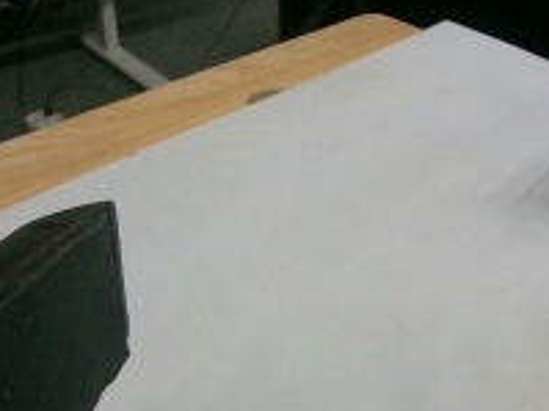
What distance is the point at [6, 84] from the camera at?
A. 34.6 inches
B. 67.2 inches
B. 67.2 inches

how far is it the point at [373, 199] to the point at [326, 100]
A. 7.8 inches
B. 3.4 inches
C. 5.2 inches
C. 5.2 inches

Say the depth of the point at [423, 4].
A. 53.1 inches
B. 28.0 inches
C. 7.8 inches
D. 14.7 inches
A. 53.1 inches

